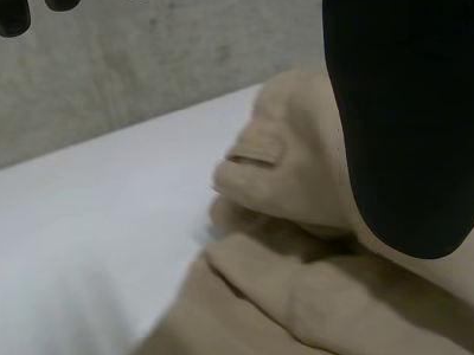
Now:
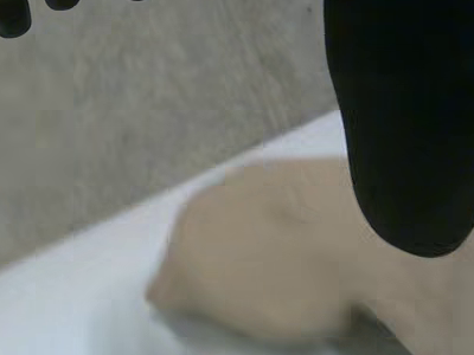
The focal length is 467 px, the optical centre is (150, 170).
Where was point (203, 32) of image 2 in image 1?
[53, 22]
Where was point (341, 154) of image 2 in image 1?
[159, 151]
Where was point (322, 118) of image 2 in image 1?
[157, 119]
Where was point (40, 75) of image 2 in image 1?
out of view
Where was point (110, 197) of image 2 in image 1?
out of view
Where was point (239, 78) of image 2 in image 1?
[84, 71]
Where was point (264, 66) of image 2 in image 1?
[109, 64]
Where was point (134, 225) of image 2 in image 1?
out of view
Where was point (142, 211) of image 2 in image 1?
out of view
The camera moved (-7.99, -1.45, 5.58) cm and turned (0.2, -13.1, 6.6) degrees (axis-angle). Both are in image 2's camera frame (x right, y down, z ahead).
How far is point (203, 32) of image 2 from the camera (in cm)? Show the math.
Match in image 1: (53, 22)
Lens distortion: small
Without the rotation = (53, 22) rotated by (-0.2, 13.1, -6.6) degrees = (145, 33)
Parallax in x = 145 − 203 = -58 px
Pixels from centre = 145 − 150 = -5 px
Depth = (focal length × move right − pixels from centre × move ahead) ÷ parallax = (467 × (-7.99) − (-5) × 5.58) ÷ (-58) = (-3731.33 − (-27.9)) ÷ (-58) = -3703.43 ÷ (-58) = 63.9 cm
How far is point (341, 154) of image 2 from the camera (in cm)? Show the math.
Match in image 1: (159, 151)
Lens distortion: small
Without the rotation = (159, 151) rotated by (-0.2, 13.1, -6.6) degrees = (266, 145)
Parallax in x = 266 − 341 = -75 px
Pixels from centre = 266 − 150 = 116 px
Depth = (focal length × move right − pixels from centre × move ahead) ÷ parallax = (467 × (-7.99) − 116 × 5.58) ÷ (-75) = (-3731.33 − 647.28) ÷ (-75) = -4378.61 ÷ (-75) = 58.4 cm
